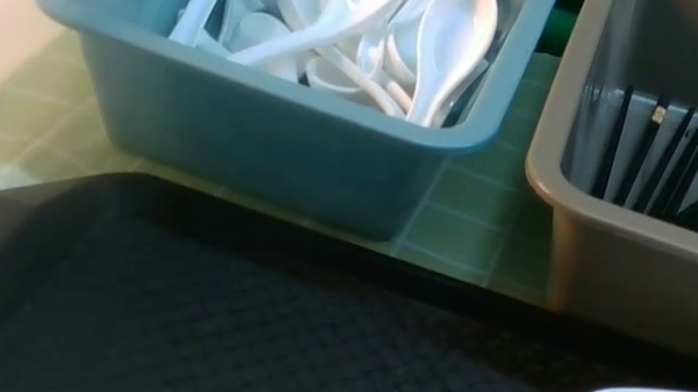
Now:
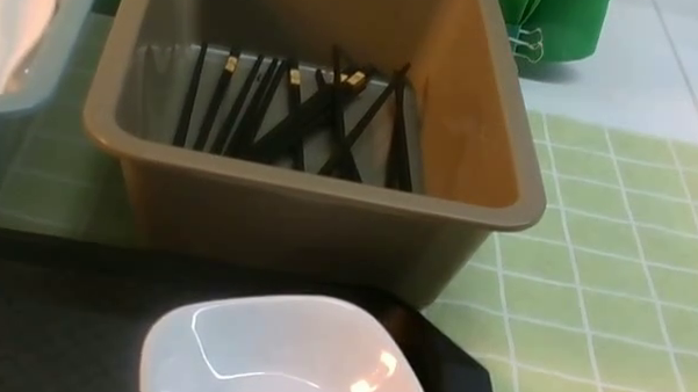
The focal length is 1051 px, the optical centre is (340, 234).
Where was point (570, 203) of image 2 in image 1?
out of view
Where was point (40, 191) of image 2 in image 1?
[448, 228]
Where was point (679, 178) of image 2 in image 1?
out of view
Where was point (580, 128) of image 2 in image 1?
out of view
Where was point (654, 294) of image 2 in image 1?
out of view
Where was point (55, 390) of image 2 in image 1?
out of view
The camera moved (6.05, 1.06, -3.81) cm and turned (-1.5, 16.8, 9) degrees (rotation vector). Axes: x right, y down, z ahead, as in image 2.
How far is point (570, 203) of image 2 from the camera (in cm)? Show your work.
Same point in image 1: out of view, so can't triangulate
Depth ≈ 69.6 cm
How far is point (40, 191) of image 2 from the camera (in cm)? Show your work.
Same point in image 1: (448, 228)
Lens distortion: small
Without the rotation = (448, 228) rotated by (1.5, -16.8, -9) degrees = (134, 208)
Shift in x = 134 - 40 = 94 px
Pixels from centre = 134 - 340 = -206 px
Depth = (focal length · move right - pixels from centre · move ahead) / shift = (1051 · 6.05 - (-206) · (-3.81)) / 94 = (6358.55 - 784.86) / 94 = 5573.69 / 94 = 59.3 cm
